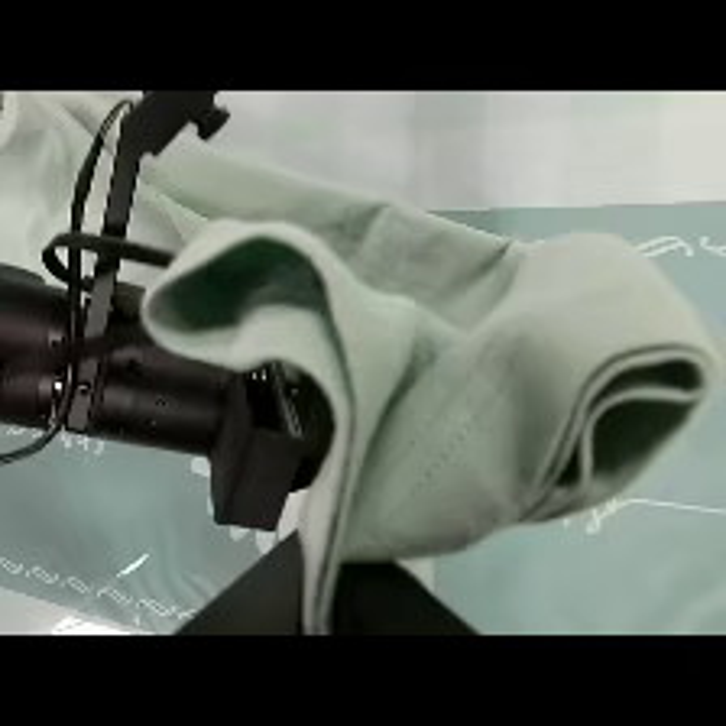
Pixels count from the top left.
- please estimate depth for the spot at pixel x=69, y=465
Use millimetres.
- approx. 543 millimeters
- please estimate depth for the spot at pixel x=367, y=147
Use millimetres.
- approx. 406 millimeters
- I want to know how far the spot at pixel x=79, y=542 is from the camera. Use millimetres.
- approx. 545 millimeters
